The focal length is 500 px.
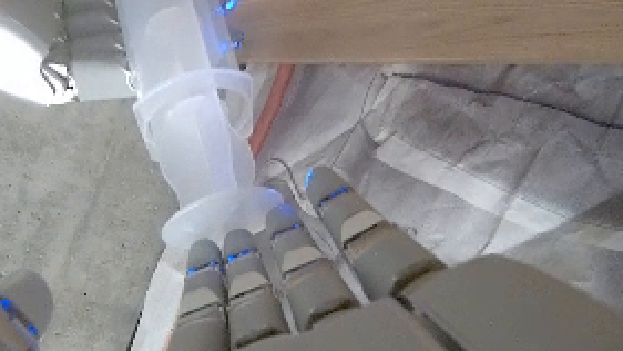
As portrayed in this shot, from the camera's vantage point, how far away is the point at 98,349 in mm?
893

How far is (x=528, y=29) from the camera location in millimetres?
532

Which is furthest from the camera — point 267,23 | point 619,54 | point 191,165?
point 267,23

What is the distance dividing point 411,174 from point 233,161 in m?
0.48

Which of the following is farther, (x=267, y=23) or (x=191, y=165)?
(x=267, y=23)

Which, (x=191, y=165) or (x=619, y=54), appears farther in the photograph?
(x=619, y=54)

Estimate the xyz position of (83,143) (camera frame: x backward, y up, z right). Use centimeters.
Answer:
(-81.8, 5.0, -39.9)

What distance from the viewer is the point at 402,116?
679 mm

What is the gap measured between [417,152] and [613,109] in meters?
0.20

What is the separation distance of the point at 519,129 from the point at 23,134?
708mm

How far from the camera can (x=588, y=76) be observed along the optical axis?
21.86 inches

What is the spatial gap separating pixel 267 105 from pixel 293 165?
146mm

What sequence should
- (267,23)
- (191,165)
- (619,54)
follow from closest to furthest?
1. (191,165)
2. (619,54)
3. (267,23)

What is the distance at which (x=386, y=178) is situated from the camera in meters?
0.66

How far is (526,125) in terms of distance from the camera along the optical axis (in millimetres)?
577

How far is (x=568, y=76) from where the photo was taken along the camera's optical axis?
1.860 feet

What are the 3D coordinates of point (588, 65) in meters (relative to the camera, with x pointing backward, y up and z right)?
(-0.552, 0.098, 0.272)

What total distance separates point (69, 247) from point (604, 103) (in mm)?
791

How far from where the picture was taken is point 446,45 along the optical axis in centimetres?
61.7

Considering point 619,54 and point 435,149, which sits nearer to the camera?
point 619,54

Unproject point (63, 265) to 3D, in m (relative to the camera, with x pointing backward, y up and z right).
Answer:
(-0.823, -0.148, -0.445)

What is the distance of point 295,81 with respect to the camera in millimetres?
857

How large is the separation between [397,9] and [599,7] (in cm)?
19.0
